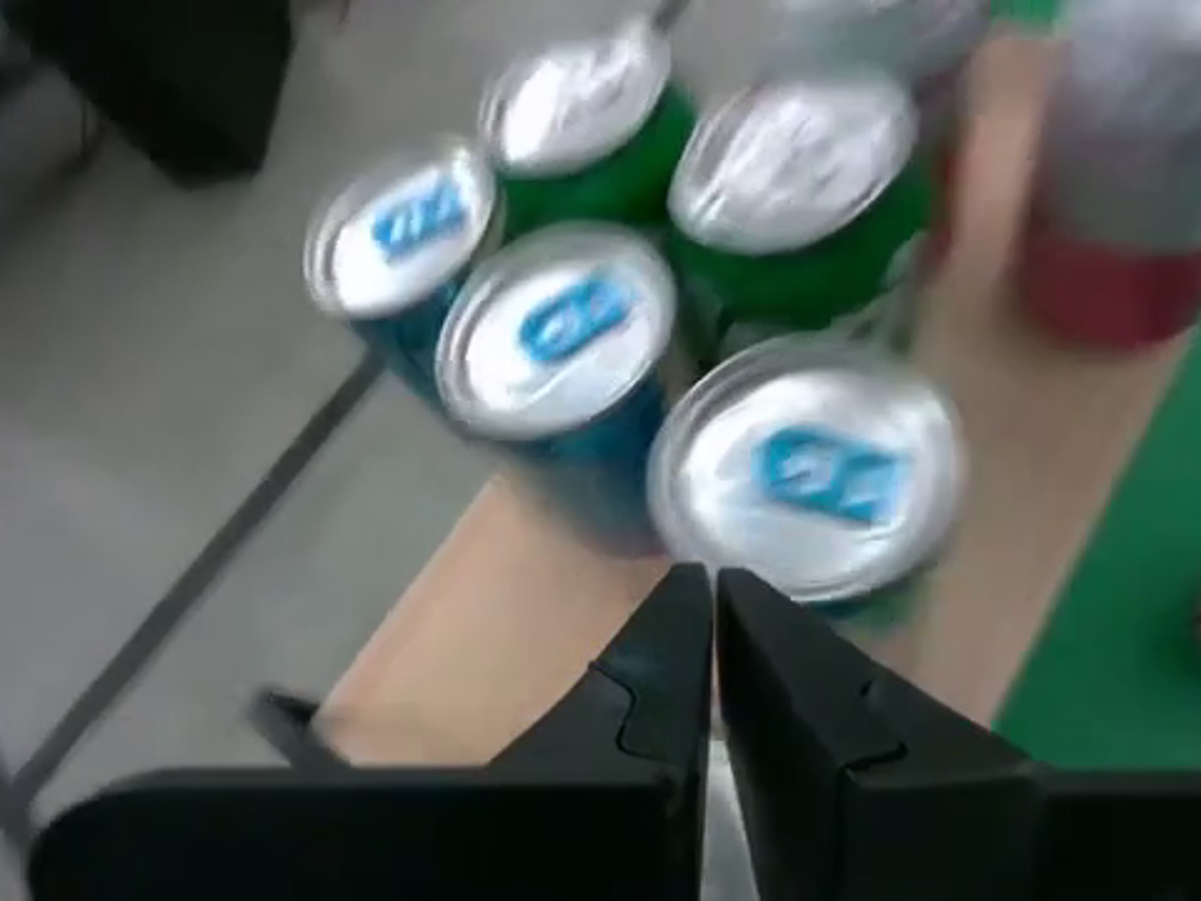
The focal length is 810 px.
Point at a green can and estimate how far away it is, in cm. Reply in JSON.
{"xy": [799, 191], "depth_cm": 17.9}
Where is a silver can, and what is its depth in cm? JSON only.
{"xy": [806, 484], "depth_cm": 13.8}
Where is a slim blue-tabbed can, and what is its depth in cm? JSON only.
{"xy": [406, 229], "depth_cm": 19.5}
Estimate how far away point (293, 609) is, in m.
1.471
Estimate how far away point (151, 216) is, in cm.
211.2
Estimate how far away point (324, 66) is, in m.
2.208
